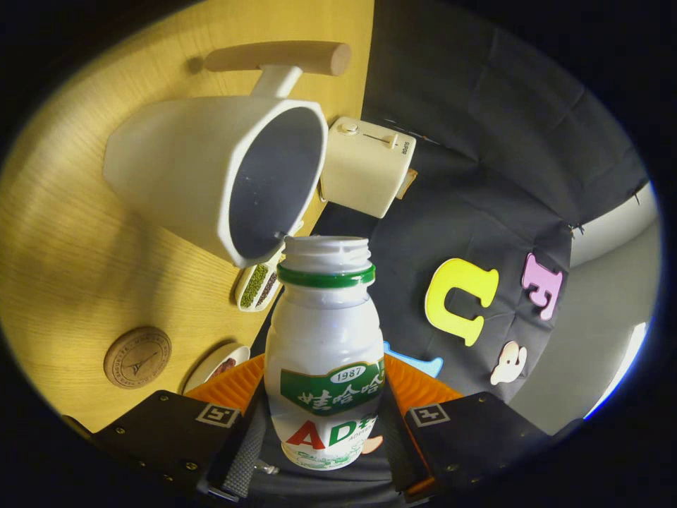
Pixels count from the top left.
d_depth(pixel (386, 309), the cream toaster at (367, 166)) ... 34.5 centimeters.
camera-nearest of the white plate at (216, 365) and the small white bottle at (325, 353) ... The small white bottle.
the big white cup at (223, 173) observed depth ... 5.3 centimeters.
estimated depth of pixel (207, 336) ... 26.9 centimeters.
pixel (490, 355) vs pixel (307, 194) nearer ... Pixel (307, 194).
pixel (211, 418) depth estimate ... 5.3 centimeters.
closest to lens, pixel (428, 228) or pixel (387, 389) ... Pixel (387, 389).
